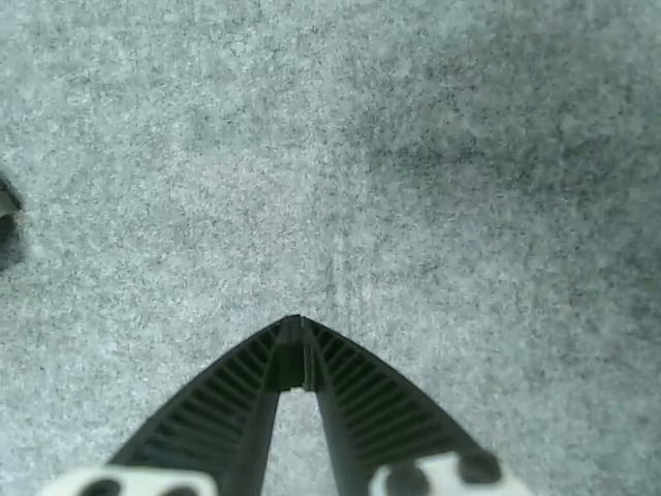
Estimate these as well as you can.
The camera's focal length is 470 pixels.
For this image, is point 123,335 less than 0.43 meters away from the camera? yes
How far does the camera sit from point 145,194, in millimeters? around 209 millimeters
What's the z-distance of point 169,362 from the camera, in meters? around 0.220 meters
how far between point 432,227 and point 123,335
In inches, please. around 6.0 inches
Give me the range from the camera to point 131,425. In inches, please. around 9.0 inches
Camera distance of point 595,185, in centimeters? around 18.3 centimeters
